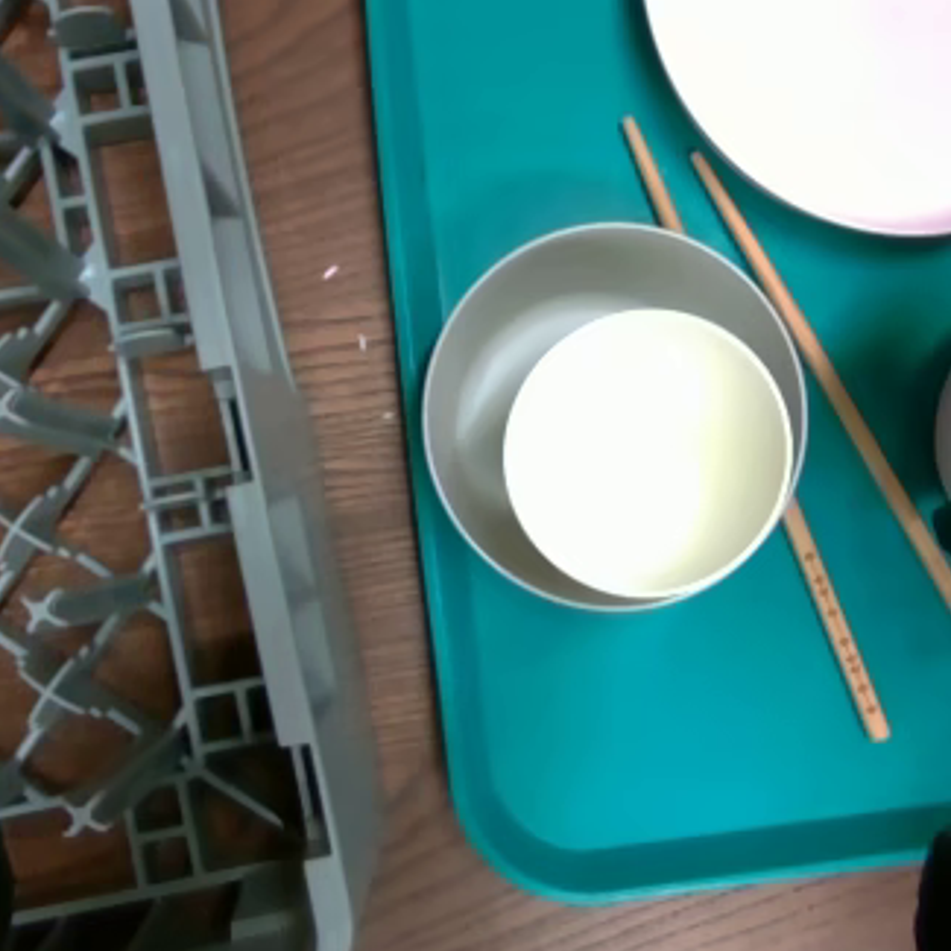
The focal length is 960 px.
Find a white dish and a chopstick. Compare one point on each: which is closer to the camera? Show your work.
White dish: at (651, 422), depth ≈ 25.4 cm
Chopstick: at (812, 566), depth ≈ 34.1 cm
Compare the depths: 25.4 < 34.1
Closer: white dish
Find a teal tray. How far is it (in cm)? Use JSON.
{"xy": [662, 759], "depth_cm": 34.2}
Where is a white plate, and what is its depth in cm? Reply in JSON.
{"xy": [911, 109], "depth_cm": 34.3}
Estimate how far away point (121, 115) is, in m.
0.31
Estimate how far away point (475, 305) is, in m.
0.29
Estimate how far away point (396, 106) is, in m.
0.33
